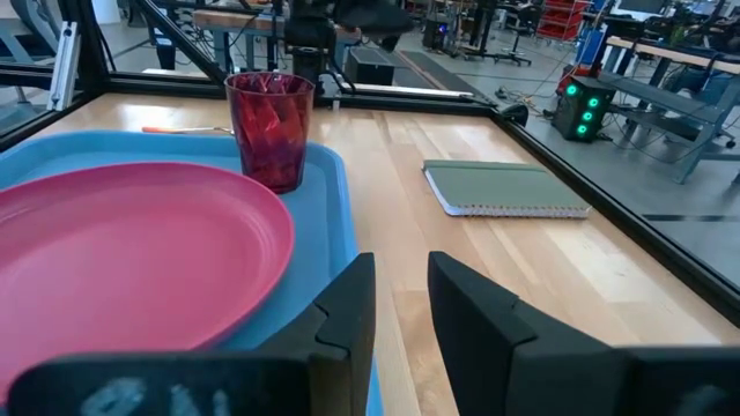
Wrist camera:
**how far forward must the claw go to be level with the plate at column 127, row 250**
The axial distance from the jaws to the plate is 175 mm.

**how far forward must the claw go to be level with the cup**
The axial distance from the jaws to the cup is 275 mm.

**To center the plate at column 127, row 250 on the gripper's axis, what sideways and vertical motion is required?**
Aligning the claw with the plate at column 127, row 250 in the end effector's frame takes 207 mm left and 82 mm down.

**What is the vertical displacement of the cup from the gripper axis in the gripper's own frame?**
To line the gripper up with the cup in its own frame, it must move 1 mm up.

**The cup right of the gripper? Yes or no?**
No

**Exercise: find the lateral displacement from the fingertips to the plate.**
Seen from the wrist camera, the plate is offset from the fingertips by 207 mm left.

